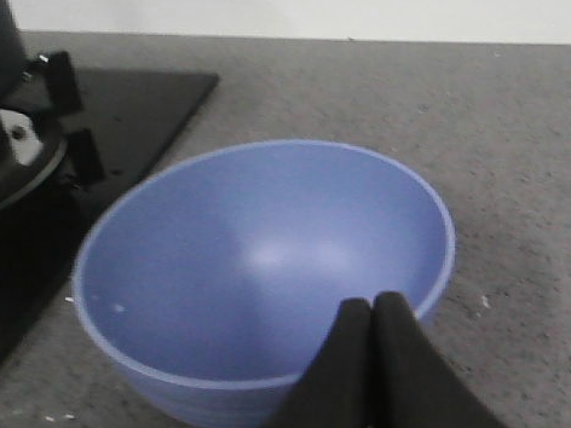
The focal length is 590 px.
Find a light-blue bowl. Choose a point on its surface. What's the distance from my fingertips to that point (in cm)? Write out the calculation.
Where the fingertips would meet: at (378, 339), depth ≈ 11.7 cm
Light-blue bowl: at (213, 276), depth ≈ 30.0 cm
Ahead = object depth - fingertip depth = 30.0 - 11.7 = 18.3 cm
Right of the fingertips ≈ -8.2 cm
Down from the fingertips ≈ 1.8 cm
Straight-line distance = √(ahead² + right² + down²) = √(18.3² + (-8.2)² + 1.8²) = 20.1 cm
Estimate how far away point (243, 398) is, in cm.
18.4
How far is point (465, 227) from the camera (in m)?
0.356
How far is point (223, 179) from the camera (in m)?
0.297
